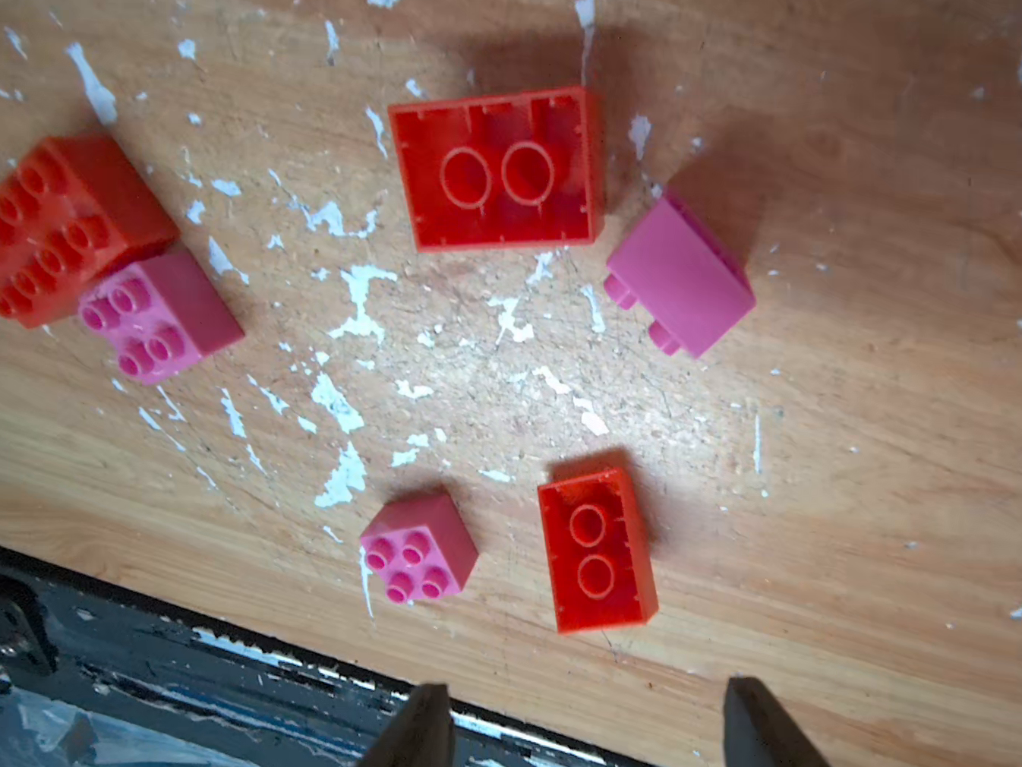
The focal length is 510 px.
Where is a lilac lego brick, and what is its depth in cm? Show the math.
Pixel: (160, 313)
Opposite edges: (111, 343), (212, 286)
Apparent size = sqrt((212 - 111)^2 + (343 - 286)^2) = 116 px
True size ≈ 3.7 cm
Depth = focal length * true size / apparent size = 510 * 3.7 / 116 = 16.3 cm
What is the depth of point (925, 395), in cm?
15.3
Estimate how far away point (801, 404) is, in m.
0.16
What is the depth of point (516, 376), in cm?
17.4
